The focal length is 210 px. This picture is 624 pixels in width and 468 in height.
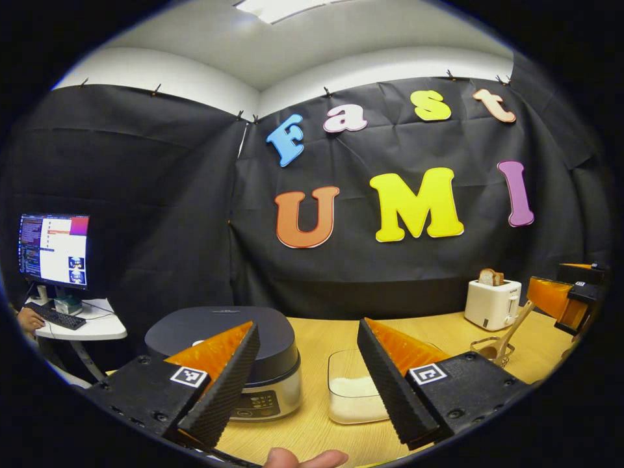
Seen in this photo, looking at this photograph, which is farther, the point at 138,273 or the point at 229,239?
the point at 229,239

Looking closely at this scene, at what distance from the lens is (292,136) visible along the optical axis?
37.77 inches

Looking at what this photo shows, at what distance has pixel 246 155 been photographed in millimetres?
1089

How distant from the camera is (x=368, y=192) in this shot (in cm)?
75.6

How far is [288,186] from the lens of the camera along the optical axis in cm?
94.0

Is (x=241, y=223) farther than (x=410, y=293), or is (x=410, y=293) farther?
(x=241, y=223)

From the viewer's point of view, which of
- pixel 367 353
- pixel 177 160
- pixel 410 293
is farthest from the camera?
pixel 177 160

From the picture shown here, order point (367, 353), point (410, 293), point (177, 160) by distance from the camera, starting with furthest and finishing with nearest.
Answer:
point (177, 160) > point (410, 293) > point (367, 353)

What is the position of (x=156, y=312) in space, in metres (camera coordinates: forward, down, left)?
(0.704, 0.424, 0.740)

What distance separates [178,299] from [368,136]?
120.7 centimetres

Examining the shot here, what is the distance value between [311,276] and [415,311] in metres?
0.44

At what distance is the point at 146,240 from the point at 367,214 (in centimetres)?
97.8

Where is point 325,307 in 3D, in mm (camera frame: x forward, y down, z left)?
(783, 335, -57)

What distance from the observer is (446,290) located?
598 mm

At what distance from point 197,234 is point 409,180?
3.185ft

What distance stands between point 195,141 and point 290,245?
2.693 ft

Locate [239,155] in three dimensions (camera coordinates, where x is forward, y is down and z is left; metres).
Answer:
(1.112, -0.540, 0.438)

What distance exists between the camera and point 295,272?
83.5cm

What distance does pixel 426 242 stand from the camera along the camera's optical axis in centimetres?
64.0

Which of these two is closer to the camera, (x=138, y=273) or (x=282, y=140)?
(x=138, y=273)

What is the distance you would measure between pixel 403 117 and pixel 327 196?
53.8 centimetres

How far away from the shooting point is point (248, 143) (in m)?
1.11

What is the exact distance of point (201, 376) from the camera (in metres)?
0.06
